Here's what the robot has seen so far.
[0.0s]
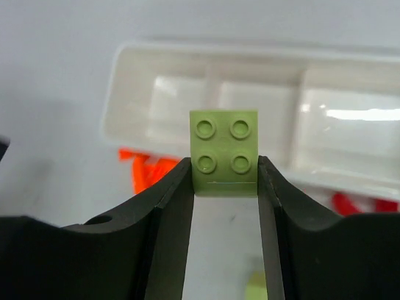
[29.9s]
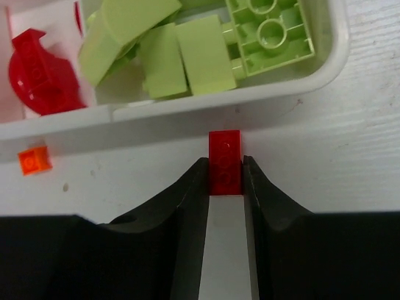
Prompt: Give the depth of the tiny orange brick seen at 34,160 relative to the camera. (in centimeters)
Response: Roughly 18.7 cm.

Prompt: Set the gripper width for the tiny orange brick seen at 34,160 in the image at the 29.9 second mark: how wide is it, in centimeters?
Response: Roughly 1.8 cm.

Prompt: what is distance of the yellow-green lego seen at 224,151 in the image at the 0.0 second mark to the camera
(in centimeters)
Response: Roughly 13.5 cm.

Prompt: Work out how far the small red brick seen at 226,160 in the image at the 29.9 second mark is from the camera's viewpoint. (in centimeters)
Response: Roughly 13.9 cm.

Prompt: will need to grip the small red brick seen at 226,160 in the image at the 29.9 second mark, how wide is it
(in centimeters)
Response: Roughly 1.5 cm.

